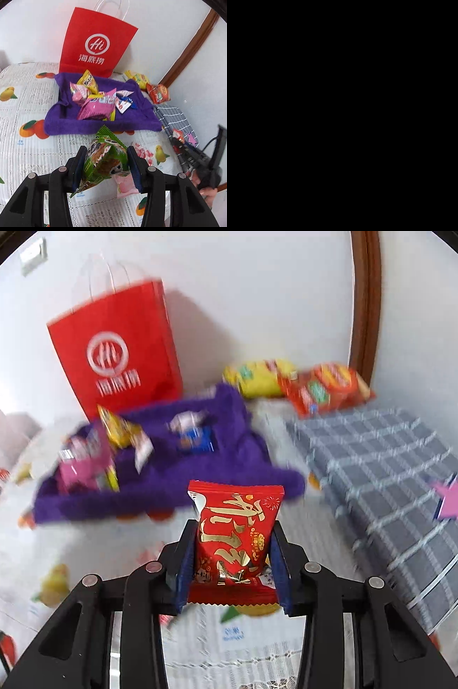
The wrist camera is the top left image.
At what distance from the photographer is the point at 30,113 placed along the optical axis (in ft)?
0.720

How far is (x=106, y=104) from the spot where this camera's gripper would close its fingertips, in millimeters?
136

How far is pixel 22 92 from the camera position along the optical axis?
24.1 centimetres

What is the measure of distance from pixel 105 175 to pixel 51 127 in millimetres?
181

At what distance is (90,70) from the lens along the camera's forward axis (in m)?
0.401

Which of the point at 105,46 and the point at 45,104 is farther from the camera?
the point at 105,46

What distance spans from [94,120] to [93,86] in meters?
0.139

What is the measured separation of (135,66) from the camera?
587 millimetres

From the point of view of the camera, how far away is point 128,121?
29.9cm

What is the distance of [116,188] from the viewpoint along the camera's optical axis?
0.196 m

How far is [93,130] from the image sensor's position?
0.251 m

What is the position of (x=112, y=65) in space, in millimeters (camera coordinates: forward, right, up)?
(413, -2, 196)

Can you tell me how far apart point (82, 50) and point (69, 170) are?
36.6cm

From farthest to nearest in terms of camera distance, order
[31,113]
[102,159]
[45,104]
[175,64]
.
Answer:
[175,64] > [45,104] > [31,113] > [102,159]

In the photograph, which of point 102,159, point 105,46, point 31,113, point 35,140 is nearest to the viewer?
point 102,159

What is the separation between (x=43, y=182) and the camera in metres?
0.054

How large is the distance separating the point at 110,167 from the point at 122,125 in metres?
0.212

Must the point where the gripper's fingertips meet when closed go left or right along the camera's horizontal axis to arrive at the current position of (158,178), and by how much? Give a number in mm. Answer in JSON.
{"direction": "right", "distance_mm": 40}

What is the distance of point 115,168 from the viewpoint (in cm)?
8.6

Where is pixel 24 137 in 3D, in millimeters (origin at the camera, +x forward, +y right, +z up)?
(177, -202, -51)

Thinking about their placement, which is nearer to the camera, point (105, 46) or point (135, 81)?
point (105, 46)

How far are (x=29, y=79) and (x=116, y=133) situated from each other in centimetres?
36.2

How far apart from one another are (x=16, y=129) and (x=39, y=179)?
0.213m

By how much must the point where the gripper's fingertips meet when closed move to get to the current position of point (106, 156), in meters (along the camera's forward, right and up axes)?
(-0.047, 0.004, 0.010)

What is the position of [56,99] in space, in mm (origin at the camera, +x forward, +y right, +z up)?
(284, -168, 45)

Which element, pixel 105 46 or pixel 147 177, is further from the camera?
pixel 105 46

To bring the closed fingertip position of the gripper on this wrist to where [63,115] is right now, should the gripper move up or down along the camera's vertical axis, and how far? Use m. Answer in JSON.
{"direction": "up", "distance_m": 0.041}
